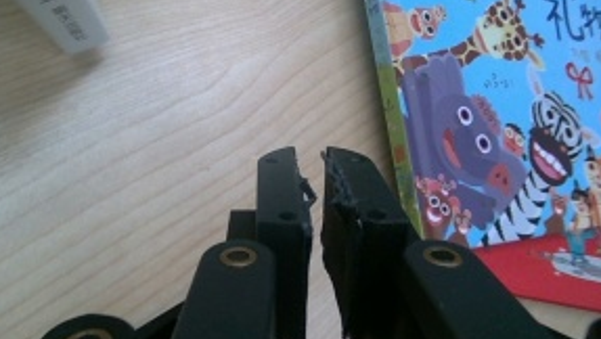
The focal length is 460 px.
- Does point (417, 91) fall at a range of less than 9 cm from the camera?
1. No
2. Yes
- 1.
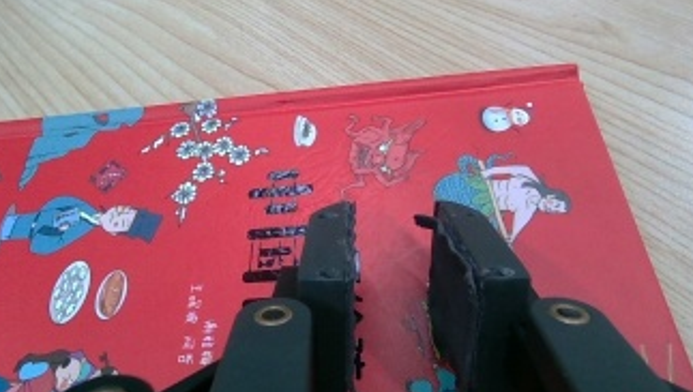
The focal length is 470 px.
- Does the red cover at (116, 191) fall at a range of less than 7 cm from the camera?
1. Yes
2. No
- 2.
